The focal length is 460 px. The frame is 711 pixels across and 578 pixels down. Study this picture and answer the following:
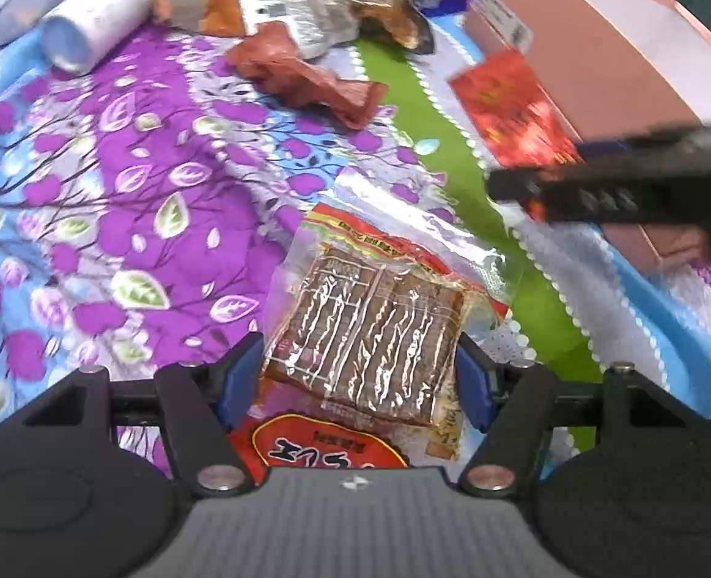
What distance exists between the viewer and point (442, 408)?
0.139 m

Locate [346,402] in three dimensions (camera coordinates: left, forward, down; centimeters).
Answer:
(0.3, 13.7, 3.5)

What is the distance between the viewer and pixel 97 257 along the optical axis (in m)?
0.216

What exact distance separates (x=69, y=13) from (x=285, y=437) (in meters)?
0.313

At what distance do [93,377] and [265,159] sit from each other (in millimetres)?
204

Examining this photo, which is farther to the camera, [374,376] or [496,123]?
[496,123]

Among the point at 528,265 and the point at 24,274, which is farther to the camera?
the point at 528,265

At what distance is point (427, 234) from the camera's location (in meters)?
0.187

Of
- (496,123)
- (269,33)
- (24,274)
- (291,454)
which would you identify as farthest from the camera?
(269,33)

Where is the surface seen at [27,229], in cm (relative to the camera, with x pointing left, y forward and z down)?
(18.0, 20.3, -2.7)

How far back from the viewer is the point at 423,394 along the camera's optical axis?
14.0 cm

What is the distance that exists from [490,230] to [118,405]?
0.251 metres

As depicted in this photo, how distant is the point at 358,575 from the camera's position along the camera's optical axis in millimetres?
46

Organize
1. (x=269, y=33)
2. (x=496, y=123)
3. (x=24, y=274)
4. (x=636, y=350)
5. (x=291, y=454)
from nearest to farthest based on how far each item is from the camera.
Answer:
1. (x=291, y=454)
2. (x=24, y=274)
3. (x=496, y=123)
4. (x=636, y=350)
5. (x=269, y=33)

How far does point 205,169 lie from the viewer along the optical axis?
0.789 feet

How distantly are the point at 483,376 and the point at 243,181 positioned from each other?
166 millimetres

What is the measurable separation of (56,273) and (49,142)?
0.305 feet

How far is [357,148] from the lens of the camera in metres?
0.298

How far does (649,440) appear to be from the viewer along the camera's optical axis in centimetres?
6.3

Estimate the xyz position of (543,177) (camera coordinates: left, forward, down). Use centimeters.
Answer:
(-7.0, 15.6, -4.0)

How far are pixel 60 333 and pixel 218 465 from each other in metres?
0.165

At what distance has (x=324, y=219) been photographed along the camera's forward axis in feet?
0.598

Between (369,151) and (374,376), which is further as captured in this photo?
(369,151)
